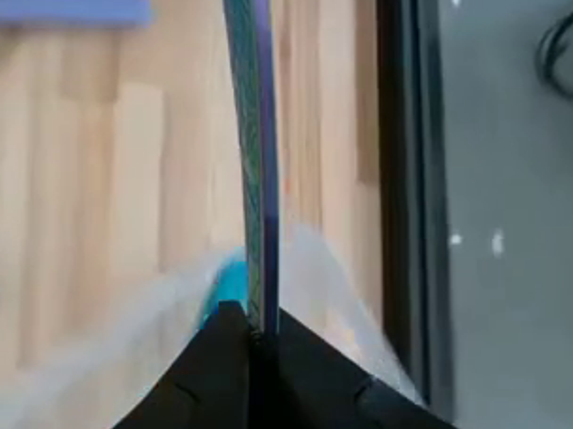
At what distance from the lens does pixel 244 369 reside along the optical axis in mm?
78

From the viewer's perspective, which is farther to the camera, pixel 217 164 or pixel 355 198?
pixel 355 198

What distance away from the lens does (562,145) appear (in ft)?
6.525

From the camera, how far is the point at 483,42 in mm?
1839

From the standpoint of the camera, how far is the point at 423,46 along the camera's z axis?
0.359 metres

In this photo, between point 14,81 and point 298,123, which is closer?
point 14,81

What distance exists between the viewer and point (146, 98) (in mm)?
270

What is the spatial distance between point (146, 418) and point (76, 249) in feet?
0.627

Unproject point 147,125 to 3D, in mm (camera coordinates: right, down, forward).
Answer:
(-62, -40, 269)

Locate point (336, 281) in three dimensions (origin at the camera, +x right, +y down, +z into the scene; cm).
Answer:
(2.5, 3.4, 32.1)

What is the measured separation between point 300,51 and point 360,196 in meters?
0.084

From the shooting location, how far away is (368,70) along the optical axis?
35.9cm

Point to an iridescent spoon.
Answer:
[242,104]

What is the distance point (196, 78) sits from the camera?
28.8 centimetres

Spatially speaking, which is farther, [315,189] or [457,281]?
[457,281]

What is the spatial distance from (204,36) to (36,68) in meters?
0.087

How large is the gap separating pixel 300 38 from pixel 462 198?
4.664 feet

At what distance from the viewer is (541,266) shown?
184.0cm
